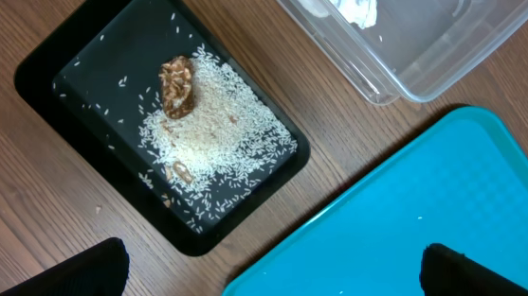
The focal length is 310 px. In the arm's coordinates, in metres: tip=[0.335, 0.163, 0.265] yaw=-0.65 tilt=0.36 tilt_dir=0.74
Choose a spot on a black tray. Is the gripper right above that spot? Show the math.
Black tray: pixel (57, 60)
Where the gripper would land: (260, 151)
Gap right in the image ≈ -0.225 m
Gap up in the image ≈ 0.101 m
Image right, in the arm's axes = (cos(yaw), sin(yaw)) = (cos(-0.65), sin(-0.65)) = (0.796, -0.605)
Image up, in the arm's axes = (-sin(yaw), cos(yaw)) = (0.605, 0.796)
Move = gap right × image right + gap up × image up = -0.225 × (0.796, -0.605) + 0.101 × (0.605, 0.796) = (-0.118, 0.217) m
New position = tip + move = (0.335, 0.163) + (-0.118, 0.217) = (0.217, 0.380) m
Length of the move = √((-0.118)² + 0.217²) = 0.247 m
Lined up (within 0.02 m)? 0.247 ≥ 0.02, so no
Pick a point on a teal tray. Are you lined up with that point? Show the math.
Teal tray: pixel (427, 211)
Where the gripper would land: (260, 151)
Gap right in the image ≈ 0.207 m
Gap up in the image ≈ -0.074 m
Image right, in the arm's axes = (cos(yaw), sin(yaw)) = (cos(-0.65), sin(-0.65)) = (0.796, -0.605)
Image up, in the arm's axes = (-sin(yaw), cos(yaw)) = (0.605, 0.796)
Move = gap right × image right + gap up × image up = 0.207 × (0.796, -0.605) + (-0.074) × (0.605, 0.796) = (0.120, -0.184) m
New position = tip + move = (0.335, 0.163) + (0.120, -0.184) = (0.455, -0.021) m
Length of the move = √(0.120² + (-0.184)²) = 0.220 m
Lined up (within 0.02 m)? 0.220 ≥ 0.02, so no
